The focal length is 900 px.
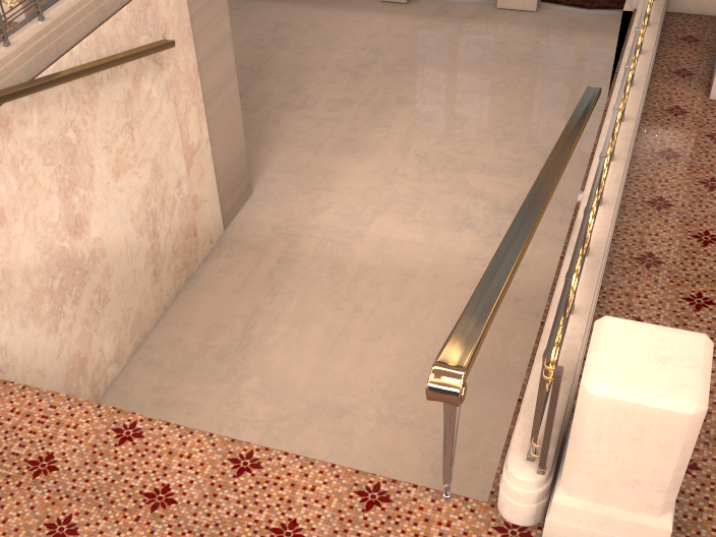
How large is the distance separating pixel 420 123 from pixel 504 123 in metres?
1.08

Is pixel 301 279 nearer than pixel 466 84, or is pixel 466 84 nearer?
pixel 301 279

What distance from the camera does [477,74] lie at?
13.0 metres

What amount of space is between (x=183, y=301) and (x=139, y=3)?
9.68ft

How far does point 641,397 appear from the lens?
2854 millimetres

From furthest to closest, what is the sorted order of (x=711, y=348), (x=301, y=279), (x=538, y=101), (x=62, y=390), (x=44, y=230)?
(x=538, y=101) > (x=301, y=279) > (x=62, y=390) > (x=44, y=230) > (x=711, y=348)

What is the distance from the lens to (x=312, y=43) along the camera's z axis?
554 inches

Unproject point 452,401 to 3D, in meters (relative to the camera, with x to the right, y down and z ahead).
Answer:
(0.31, 0.44, 2.98)

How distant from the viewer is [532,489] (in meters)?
3.30

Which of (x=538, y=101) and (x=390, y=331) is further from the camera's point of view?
(x=538, y=101)

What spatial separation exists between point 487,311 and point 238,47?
1146 centimetres

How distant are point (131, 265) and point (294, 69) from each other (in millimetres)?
5892

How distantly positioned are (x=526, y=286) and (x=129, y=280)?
397 centimetres

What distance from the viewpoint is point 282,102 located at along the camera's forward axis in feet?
41.4

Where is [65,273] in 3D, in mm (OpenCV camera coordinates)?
(-2417, 37, 7355)

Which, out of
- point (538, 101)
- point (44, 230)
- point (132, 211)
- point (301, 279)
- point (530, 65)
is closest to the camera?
point (44, 230)

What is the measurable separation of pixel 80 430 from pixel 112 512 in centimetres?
50

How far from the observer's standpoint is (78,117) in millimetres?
7227

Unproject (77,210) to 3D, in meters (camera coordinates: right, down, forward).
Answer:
(-2.31, -0.48, 7.39)

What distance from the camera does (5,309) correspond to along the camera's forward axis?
6.67 meters

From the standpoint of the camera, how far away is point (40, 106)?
22.1 ft

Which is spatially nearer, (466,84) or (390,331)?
(390,331)

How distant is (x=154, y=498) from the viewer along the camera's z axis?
11.7 feet
